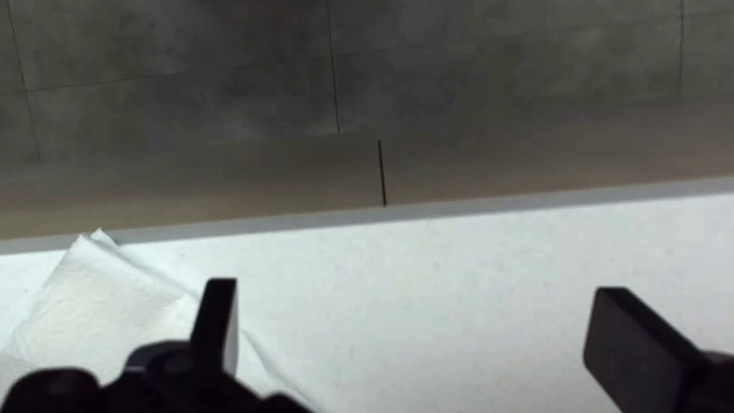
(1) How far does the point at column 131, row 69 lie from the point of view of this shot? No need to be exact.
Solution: 122 centimeters
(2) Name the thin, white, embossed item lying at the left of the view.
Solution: A paper towel
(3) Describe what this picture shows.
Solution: A gripper's black fingers are over a white countertop with a paper towel on it, and cabinet fronts and a grey tiled floor are visible beyond the counter's edge.
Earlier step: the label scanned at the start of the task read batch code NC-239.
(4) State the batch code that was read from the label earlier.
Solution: NC-239
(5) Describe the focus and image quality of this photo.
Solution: The image is somewhat soft and grainy, with the black parts nearest the camera out of focus.
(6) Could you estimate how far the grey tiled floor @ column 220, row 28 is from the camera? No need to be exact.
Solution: 120 centimeters
